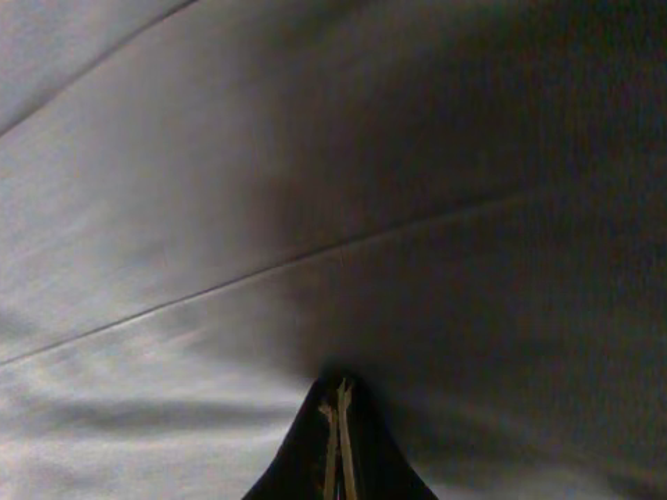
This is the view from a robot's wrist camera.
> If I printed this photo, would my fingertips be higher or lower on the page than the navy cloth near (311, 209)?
Lower.
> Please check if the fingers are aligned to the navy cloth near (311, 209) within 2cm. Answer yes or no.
No.
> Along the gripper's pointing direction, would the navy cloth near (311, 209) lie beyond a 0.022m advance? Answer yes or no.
No.
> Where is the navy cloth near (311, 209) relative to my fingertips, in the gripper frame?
Left: 0.5cm / up: 4.2cm / forward: 1.1cm.
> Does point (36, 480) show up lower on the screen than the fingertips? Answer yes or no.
Yes.
